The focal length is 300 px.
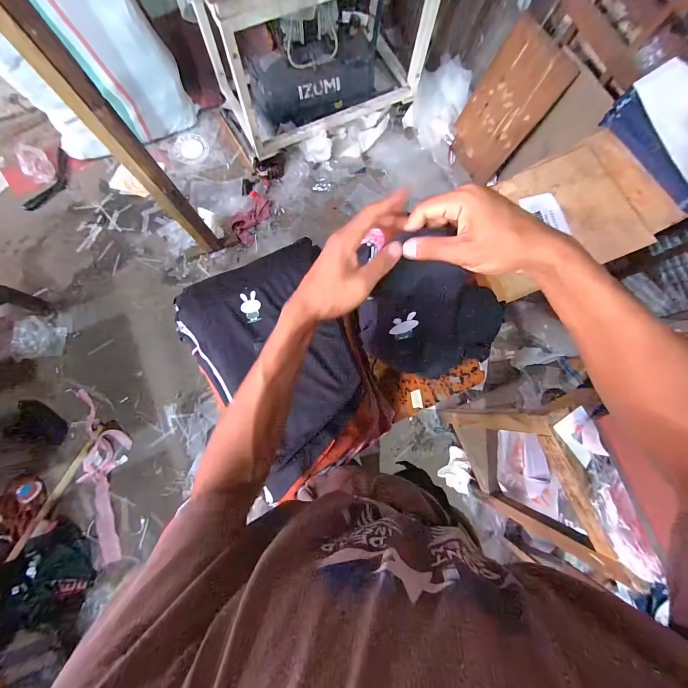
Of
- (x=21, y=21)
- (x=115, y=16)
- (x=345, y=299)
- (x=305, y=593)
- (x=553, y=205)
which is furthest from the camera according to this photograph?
(x=115, y=16)

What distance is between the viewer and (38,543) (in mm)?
1199

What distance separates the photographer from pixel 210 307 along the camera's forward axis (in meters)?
0.677

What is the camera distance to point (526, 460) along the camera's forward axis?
1211 mm

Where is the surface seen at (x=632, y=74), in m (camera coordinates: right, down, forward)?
(1.058, -0.990, 1.097)

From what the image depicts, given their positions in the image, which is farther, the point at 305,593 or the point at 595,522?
the point at 595,522

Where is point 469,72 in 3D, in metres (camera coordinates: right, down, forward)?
(0.676, -1.458, 1.607)

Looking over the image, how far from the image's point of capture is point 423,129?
1774 millimetres

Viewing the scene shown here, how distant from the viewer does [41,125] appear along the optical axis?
1819mm

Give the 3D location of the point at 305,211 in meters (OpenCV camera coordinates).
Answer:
(-0.216, -0.737, 1.657)

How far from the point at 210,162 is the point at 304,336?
1.907 meters

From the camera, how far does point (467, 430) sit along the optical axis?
48.83 inches

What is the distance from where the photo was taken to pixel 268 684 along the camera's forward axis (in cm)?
14.9

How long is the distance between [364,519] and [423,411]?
3.780 ft

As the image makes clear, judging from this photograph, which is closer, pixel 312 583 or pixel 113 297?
pixel 312 583

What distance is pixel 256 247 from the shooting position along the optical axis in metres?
1.638

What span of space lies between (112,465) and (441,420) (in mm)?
1509

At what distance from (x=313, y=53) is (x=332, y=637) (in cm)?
200.9

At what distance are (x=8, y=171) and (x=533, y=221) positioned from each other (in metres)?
2.646

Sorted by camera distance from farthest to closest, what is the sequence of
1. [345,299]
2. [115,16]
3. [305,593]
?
[115,16], [345,299], [305,593]

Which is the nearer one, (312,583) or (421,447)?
(312,583)

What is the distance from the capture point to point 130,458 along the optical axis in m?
1.341

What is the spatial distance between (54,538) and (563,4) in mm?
2948
